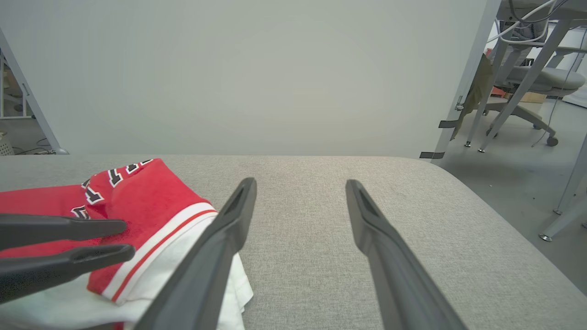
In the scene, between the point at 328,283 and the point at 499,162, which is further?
the point at 499,162

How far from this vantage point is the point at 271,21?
0.49 metres

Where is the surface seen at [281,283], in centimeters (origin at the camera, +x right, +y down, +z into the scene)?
(-1.0, 11.1, 20.6)

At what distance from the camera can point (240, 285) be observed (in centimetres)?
18.5

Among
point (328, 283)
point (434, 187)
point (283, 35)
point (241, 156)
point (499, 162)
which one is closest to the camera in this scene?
point (328, 283)

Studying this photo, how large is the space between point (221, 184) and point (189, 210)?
0.15 metres

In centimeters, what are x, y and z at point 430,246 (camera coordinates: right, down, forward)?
(15.7, 9.5, 25.2)

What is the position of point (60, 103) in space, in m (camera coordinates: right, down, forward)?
(-0.683, -0.176, 0.628)

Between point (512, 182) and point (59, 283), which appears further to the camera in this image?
point (512, 182)

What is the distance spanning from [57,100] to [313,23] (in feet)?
2.47

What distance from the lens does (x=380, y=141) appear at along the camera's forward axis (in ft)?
2.03

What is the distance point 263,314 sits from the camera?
18.3 centimetres

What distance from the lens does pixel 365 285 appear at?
207 millimetres

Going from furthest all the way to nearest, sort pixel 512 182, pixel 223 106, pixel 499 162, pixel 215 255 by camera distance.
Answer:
pixel 499 162 > pixel 512 182 > pixel 223 106 > pixel 215 255

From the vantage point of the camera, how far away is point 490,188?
111.6 centimetres

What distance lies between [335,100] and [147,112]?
0.52 meters

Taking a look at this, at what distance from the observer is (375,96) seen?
0.56 meters

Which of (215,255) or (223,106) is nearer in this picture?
(215,255)

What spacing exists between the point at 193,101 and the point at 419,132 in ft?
2.02

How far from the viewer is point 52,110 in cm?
64.1

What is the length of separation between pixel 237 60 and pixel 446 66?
494 mm

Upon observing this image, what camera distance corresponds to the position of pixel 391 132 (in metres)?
0.60

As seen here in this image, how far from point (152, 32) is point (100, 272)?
0.57m
